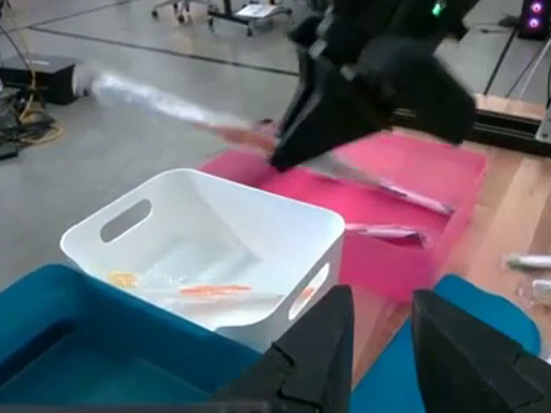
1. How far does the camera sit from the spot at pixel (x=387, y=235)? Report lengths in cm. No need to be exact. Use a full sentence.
The range from the camera to the spot at pixel (x=387, y=235) is 47 cm.
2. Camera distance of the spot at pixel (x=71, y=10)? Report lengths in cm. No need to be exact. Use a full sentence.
The spot at pixel (x=71, y=10) lies at roughly 522 cm from the camera.
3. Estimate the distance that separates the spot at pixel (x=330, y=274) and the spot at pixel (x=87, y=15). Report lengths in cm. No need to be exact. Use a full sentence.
The vector from the spot at pixel (x=330, y=274) to the spot at pixel (x=87, y=15) has a length of 541 cm.
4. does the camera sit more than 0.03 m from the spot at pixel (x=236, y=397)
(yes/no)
yes
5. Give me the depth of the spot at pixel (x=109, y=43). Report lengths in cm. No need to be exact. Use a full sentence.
The spot at pixel (x=109, y=43) lies at roughly 424 cm from the camera.
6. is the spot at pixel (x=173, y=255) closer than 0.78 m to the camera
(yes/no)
yes
